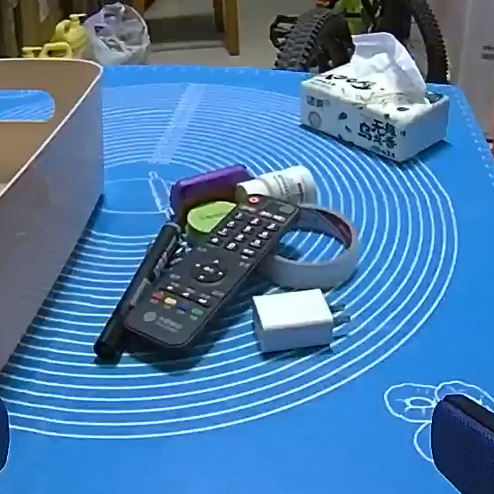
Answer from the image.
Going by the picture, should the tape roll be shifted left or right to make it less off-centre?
Left.
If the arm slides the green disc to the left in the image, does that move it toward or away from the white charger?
Away from.
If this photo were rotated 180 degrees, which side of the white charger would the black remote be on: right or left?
Right.
